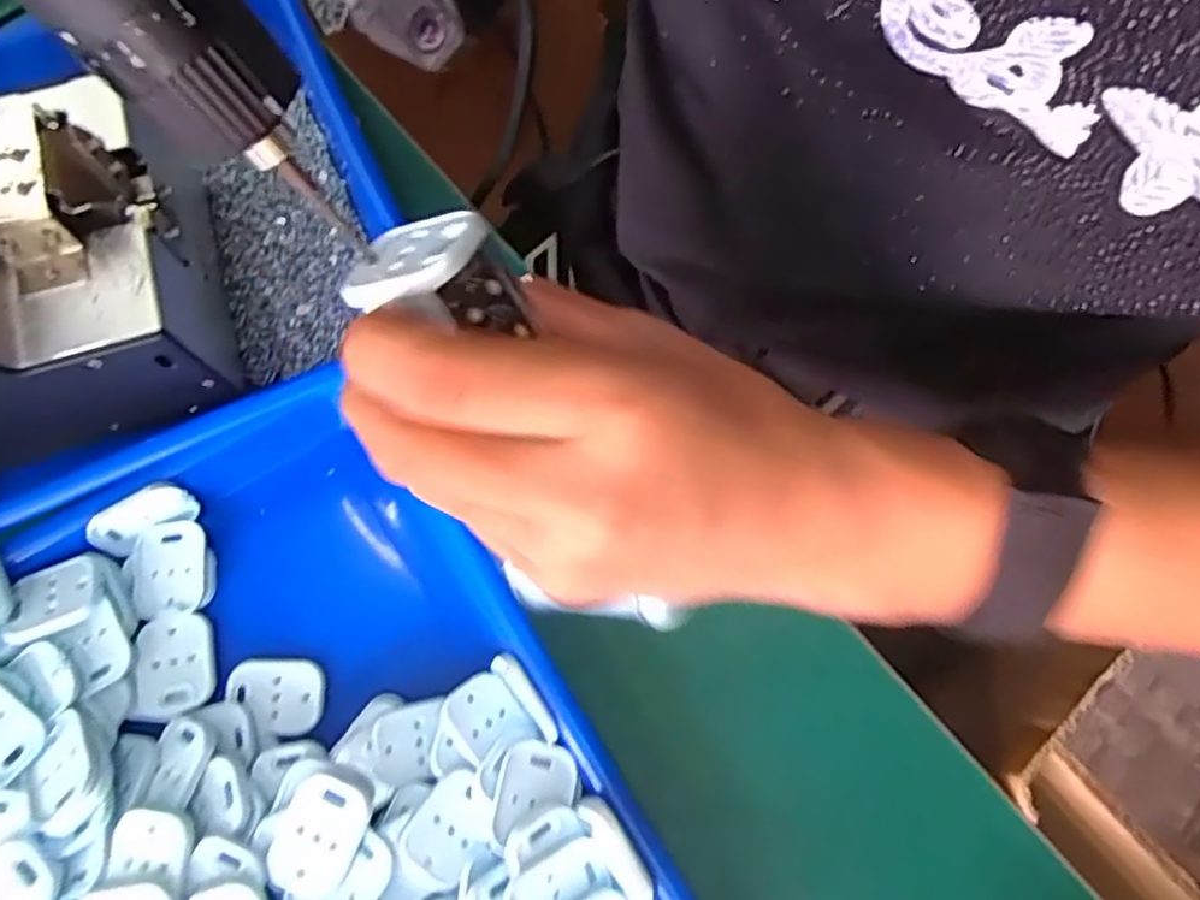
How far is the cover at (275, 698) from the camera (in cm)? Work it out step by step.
Edges: (225, 697), (325, 697)
True size ~ 4.2 cm
Size in the image = 325 - 225 = 100 px
Focal length ~ 770 px
Depth = focal length * true size / size in the image = 770 * 4.2 / 100 = 32.3 cm
